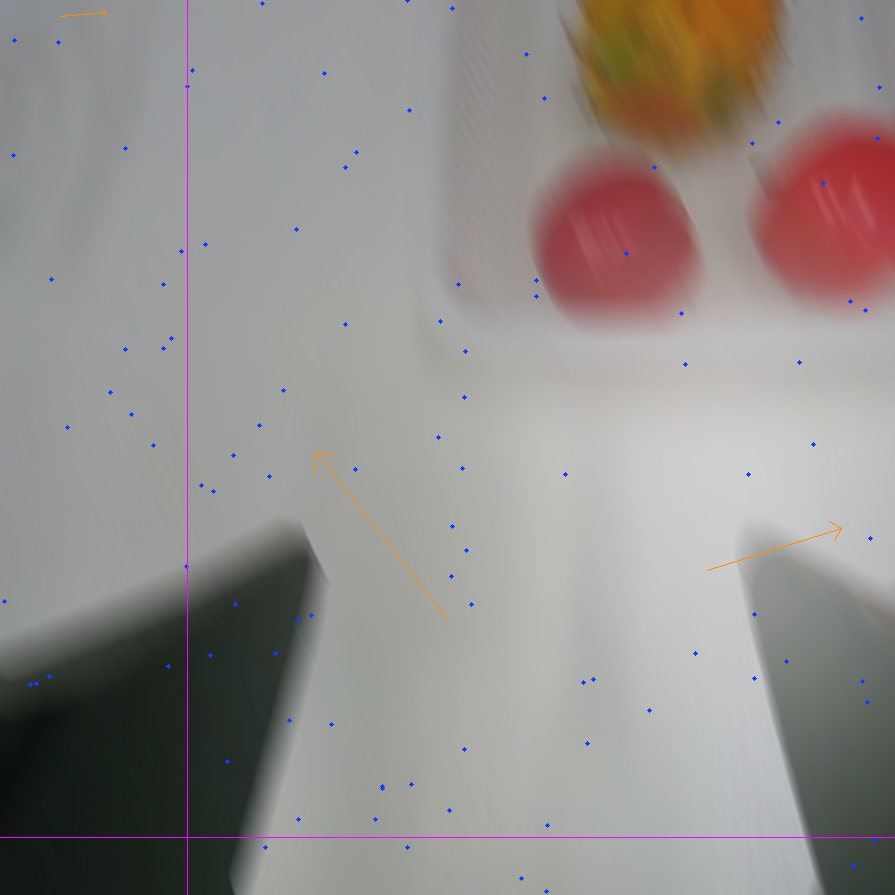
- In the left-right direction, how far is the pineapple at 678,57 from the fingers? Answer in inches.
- right by 2.6 in
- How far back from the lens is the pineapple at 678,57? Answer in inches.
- approximately 13.1 in
